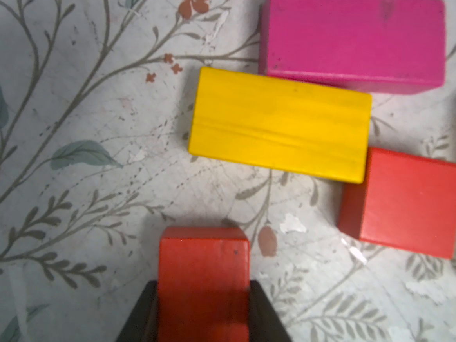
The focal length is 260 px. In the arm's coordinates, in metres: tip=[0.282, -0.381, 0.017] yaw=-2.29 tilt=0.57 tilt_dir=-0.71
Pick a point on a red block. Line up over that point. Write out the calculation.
Red block: at (202, 257)
Where the gripper would land: (200, 293)
Offset right in the picture ≈ 0.002 m
Offset up in the picture ≈ 0.016 m
Picture right, in the arm's axes = (cos(yaw), sin(yaw)) = (cos(-2.29), sin(-2.29)) = (-0.659, -0.752)
Picture up, in the arm's axes = (-sin(yaw), cos(yaw)) = (0.752, -0.659)
Move = offset right · picture right + offset up · picture up = 0.002 · (-0.659, -0.752) + 0.016 · (0.752, -0.659) = (0.011, -0.012) m
Goal = tip + move = (0.282, -0.381) + (0.011, -0.012) = (0.293, -0.393) m
Distance to move = √(0.011² + (-0.012)²) = 0.016 m
Lined up before the move (within 0.02 m)? 0.016 < 0.02, so yes
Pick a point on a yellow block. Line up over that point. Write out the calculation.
Yellow block: at (279, 123)
Where the gripper would land: (200, 293)
Offset right in the picture ≈ 0.027 m
Offset up in the picture ≈ 0.056 m
Picture right, in the arm's axes = (cos(yaw), sin(yaw)) = (cos(-2.29), sin(-2.29)) = (-0.659, -0.752)
Picture up, in the arm's axes = (-sin(yaw), cos(yaw)) = (0.752, -0.659)
Move = offset right · picture right + offset up · picture up = 0.027 · (-0.659, -0.752) + 0.056 · (0.752, -0.659) = (0.024, -0.057) m
Goal = tip + move = (0.282, -0.381) + (0.024, -0.057) = (0.306, -0.438) m
Distance to move = √(0.024² + (-0.057)²) = 0.062 m
Lined up before the move (within 0.02 m)? 0.062 ≥ 0.02, so no
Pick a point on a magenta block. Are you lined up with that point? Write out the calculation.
Magenta block: at (353, 40)
Where the gripper would land: (200, 293)
Offset right in the picture ≈ 0.053 m
Offset up in the picture ≈ 0.082 m
Picture right, in the arm's axes = (cos(yaw), sin(yaw)) = (cos(-2.29), sin(-2.29)) = (-0.659, -0.752)
Picture up, in the arm's axes = (-sin(yaw), cos(yaw)) = (0.752, -0.659)
Move = offset right · picture right + offset up · picture up = 0.053 · (-0.659, -0.752) + 0.082 · (0.752, -0.659) = (0.027, -0.094) m
Goal = tip + move = (0.282, -0.381) + (0.027, -0.094) = (0.309, -0.475) m
Distance to move = √(0.027² + (-0.094)²) = 0.098 m
Lined up (within 0.02 m)? 0.098 ≥ 0.02, so no
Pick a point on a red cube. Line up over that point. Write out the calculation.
Red cube: at (402, 203)
Where the gripper would land: (200, 293)
Offset right in the picture ≈ 0.066 m
Offset up in the picture ≈ 0.031 m
Picture right, in the arm's axes = (cos(yaw), sin(yaw)) = (cos(-2.29), sin(-2.29)) = (-0.659, -0.752)
Picture up, in the arm's axes = (-sin(yaw), cos(yaw)) = (0.752, -0.659)
Move = offset right · picture right + offset up · picture up = 0.066 · (-0.659, -0.752) + 0.031 · (0.752, -0.659) = (-0.020, -0.070) m
Goal = tip + move = (0.282, -0.381) + (-0.020, -0.070) = (0.262, -0.451) m
Distance to move = √((-0.020)² + (-0.070)²) = 0.073 m
Lined up before the move (within 0.02 m)? 0.073 ≥ 0.02, so no
